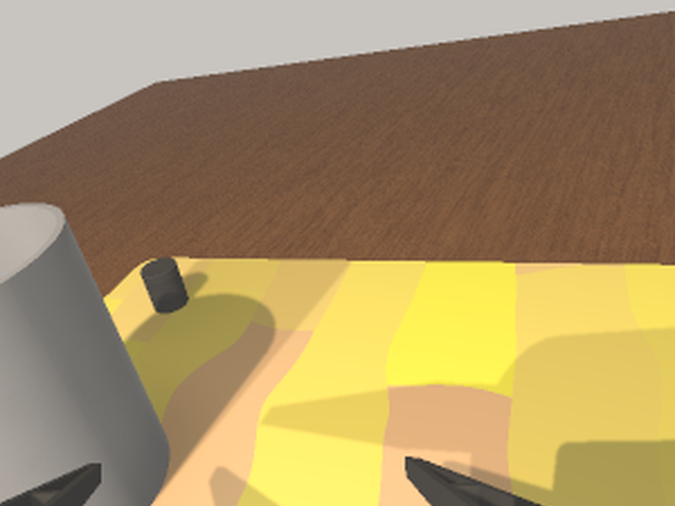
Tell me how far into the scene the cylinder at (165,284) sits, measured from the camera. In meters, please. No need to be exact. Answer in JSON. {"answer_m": 0.30}
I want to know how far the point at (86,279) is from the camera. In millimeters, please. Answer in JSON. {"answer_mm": 166}
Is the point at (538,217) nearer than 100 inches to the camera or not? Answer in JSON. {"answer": true}
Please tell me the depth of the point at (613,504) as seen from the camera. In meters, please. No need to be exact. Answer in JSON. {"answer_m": 0.18}
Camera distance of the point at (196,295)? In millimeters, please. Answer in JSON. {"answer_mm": 323}
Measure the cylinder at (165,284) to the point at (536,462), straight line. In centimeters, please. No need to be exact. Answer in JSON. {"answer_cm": 21}
